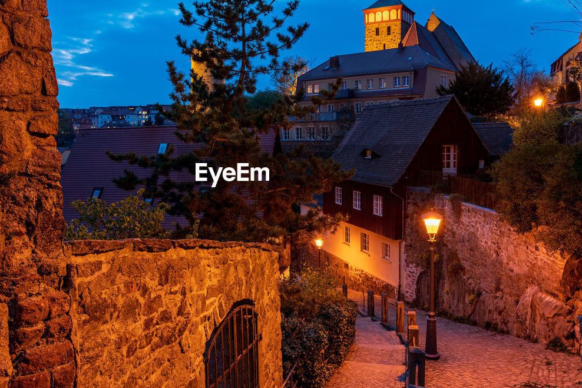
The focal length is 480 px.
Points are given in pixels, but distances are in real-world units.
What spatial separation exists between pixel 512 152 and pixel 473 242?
4.24 metres

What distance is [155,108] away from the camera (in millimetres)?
13012

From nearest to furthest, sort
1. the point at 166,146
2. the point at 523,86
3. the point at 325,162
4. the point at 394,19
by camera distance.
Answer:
the point at 325,162, the point at 166,146, the point at 523,86, the point at 394,19

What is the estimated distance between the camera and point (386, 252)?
71.5 ft

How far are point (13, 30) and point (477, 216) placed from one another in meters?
16.0

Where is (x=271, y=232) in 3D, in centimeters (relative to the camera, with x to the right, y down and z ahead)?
(-50, 99, 1257)

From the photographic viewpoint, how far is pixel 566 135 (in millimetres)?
14195

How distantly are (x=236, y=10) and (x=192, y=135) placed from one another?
508 centimetres

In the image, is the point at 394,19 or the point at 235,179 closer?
the point at 235,179

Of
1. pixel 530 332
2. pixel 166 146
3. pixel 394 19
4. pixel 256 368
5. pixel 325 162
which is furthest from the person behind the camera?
pixel 394 19

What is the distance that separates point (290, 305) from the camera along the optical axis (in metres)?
10.9

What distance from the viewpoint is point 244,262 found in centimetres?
506

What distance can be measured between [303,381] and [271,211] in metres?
7.40

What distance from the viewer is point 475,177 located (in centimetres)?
1997

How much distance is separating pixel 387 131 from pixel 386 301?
10.4 m

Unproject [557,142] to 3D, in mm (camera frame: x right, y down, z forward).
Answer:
(7236, -1413, 12981)

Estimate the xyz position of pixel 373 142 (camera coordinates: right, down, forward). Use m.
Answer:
(4.06, -2.55, 23.44)

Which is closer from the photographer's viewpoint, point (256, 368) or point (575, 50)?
point (256, 368)

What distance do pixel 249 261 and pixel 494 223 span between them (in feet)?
39.7

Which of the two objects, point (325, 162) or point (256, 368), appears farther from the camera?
point (325, 162)

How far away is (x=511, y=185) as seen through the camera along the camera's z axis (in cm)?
1326

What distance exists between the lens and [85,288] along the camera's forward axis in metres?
2.60

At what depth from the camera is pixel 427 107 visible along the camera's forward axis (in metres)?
21.8
